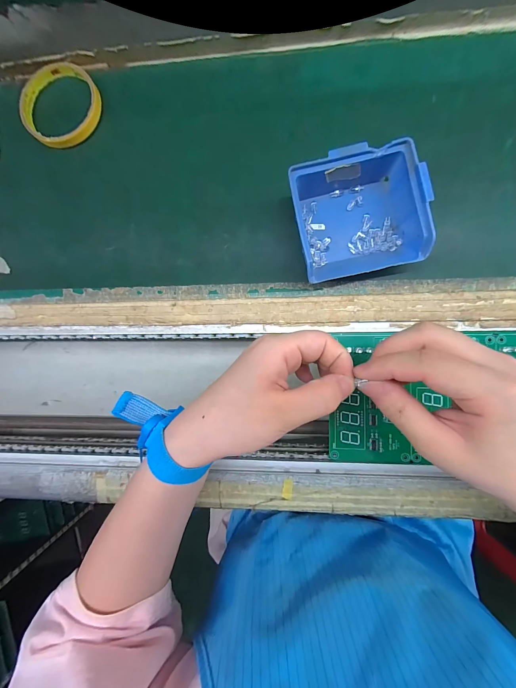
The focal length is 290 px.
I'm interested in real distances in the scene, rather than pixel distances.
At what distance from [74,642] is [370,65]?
1.758 feet

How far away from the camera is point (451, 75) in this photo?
0.882 feet

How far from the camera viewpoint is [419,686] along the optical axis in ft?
0.503

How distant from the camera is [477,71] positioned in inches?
10.42

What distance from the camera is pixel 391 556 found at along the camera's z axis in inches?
9.77

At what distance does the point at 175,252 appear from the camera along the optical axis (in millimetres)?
291

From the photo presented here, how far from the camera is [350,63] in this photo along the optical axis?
0.279 m

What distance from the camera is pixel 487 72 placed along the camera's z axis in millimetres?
263

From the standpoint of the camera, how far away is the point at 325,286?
0.274 m

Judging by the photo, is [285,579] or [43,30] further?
[43,30]

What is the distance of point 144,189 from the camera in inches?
11.64

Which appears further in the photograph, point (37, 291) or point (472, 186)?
point (37, 291)

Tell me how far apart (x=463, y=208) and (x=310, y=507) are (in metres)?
0.317

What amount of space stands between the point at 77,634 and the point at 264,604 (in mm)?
134

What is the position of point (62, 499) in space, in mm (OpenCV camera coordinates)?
(-205, 163, 301)

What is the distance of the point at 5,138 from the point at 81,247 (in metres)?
0.153

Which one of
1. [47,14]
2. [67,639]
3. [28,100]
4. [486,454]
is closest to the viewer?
[486,454]

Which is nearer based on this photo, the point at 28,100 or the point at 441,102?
the point at 441,102

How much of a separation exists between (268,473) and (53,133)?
1.337ft

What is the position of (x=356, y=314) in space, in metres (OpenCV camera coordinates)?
(0.093, -0.028, 0.273)

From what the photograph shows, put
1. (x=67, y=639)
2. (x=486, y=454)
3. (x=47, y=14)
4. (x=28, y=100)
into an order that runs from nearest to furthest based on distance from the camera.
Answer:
(x=486, y=454) < (x=67, y=639) < (x=47, y=14) < (x=28, y=100)

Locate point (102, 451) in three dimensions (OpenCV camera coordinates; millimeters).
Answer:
(-169, 116, 311)

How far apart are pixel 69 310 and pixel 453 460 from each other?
0.349 m
